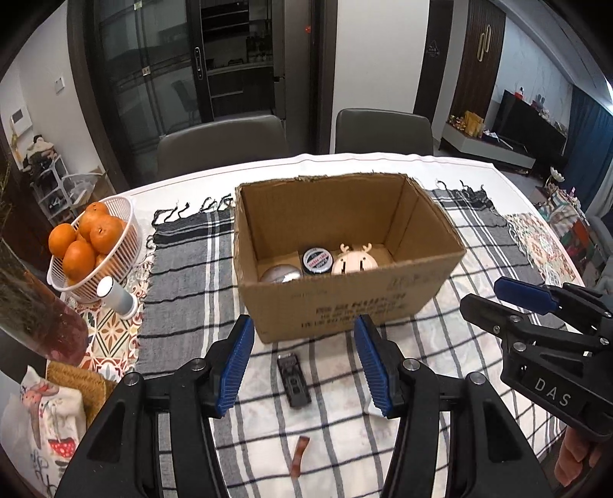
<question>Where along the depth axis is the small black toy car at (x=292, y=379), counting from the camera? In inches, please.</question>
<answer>9.3 inches</answer>
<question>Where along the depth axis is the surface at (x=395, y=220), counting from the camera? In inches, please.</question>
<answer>13.6 inches</answer>
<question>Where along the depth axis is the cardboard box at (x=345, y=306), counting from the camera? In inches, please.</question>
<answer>9.2 inches</answer>
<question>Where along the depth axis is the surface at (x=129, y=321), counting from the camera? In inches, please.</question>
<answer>12.0 inches</answer>
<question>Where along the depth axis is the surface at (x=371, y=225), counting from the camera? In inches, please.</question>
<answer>14.0 inches</answer>
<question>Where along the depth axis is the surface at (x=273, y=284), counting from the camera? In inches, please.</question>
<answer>7.1 inches</answer>
